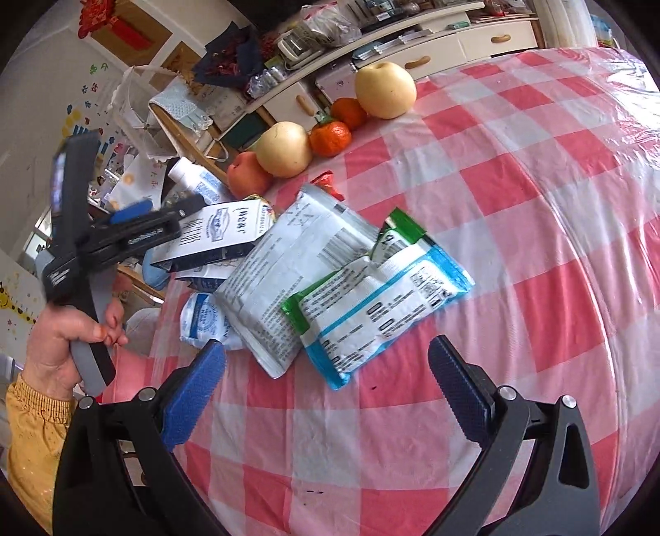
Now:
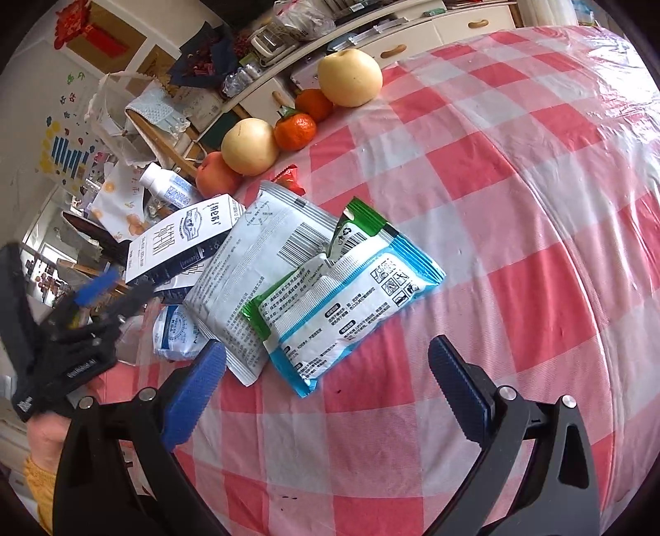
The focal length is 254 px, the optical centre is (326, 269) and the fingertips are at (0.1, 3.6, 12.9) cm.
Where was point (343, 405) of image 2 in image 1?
[378, 401]
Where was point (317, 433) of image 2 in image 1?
[350, 428]
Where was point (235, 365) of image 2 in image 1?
[264, 358]
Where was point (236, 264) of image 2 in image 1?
[276, 261]
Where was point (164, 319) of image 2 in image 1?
[193, 307]
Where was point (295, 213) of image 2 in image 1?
[335, 218]
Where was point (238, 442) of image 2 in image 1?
[263, 437]
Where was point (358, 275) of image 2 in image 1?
[400, 278]
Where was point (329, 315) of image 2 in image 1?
[371, 312]
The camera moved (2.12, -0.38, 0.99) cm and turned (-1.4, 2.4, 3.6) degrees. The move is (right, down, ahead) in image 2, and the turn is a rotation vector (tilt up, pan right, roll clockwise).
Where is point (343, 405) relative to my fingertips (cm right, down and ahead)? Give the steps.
In image 1: (378, 401)
Lens distortion: too large to triangulate
Depth by eye ≈ 13.6 cm
Right of the camera ≈ 1.0 cm
Down from the camera ≈ 8.2 cm
From the fingertips = (right, down, depth) - fingertips = (1.0, 8.2, 13.6) - (0.1, 3.6, 12.9) = (0.9, 4.6, 0.7) cm
Between the fingers? no
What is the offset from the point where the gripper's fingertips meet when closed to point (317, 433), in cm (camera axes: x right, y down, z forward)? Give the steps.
In image 1: (350, 428)
Lens distortion: too large to triangulate
Depth by eye ≈ 13.5 cm
Right of the camera ≈ -0.5 cm
Down from the camera ≈ 10.3 cm
From the fingertips = (right, down, depth) - fingertips = (-0.5, 10.3, 13.5) - (0.1, 3.6, 12.9) = (-0.6, 6.7, 0.6) cm
Between the fingers? no
